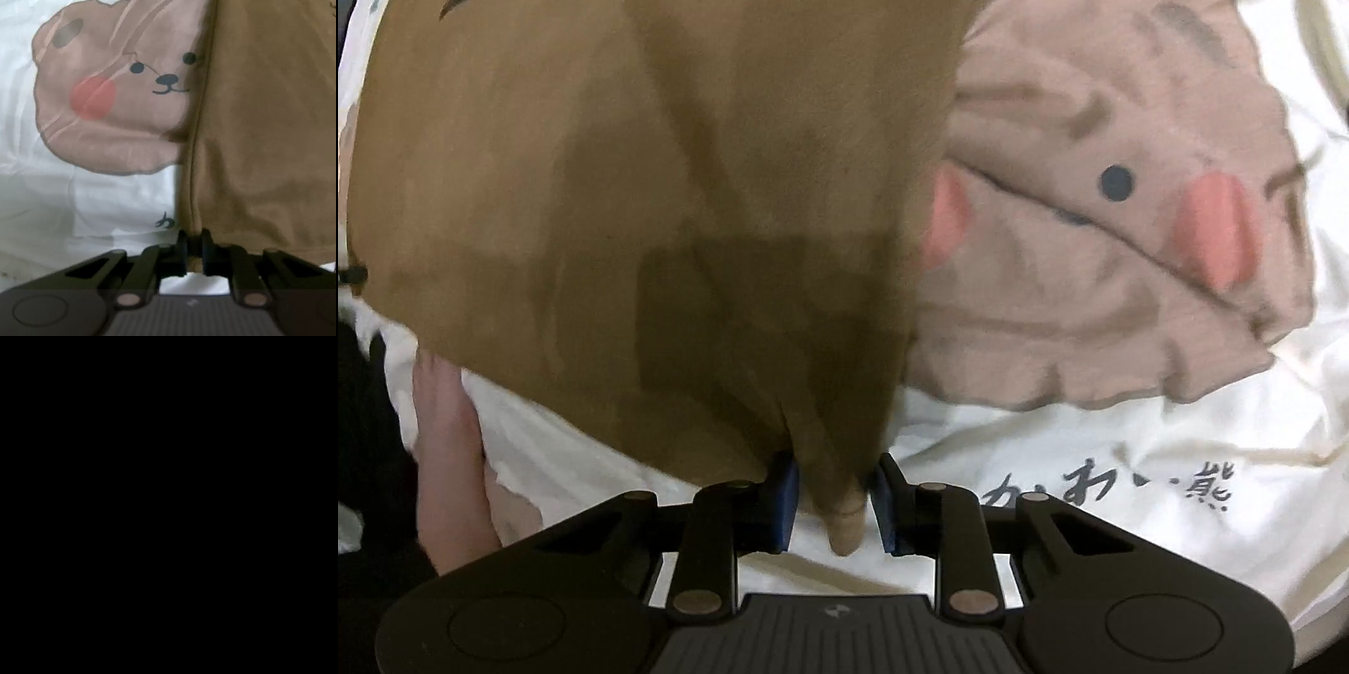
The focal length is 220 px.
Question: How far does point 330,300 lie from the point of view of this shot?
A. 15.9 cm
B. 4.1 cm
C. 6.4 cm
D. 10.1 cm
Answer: B

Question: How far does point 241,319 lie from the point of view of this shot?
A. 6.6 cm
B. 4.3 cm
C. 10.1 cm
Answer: B

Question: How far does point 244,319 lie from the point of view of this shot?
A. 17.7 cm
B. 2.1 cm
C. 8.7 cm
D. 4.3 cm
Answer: D

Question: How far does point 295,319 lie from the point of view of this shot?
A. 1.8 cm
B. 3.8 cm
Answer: B

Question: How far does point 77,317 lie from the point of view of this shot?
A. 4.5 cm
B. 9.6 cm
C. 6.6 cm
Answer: A

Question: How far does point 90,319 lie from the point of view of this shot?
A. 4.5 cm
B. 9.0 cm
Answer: A

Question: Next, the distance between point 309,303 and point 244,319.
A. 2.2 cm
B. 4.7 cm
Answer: A

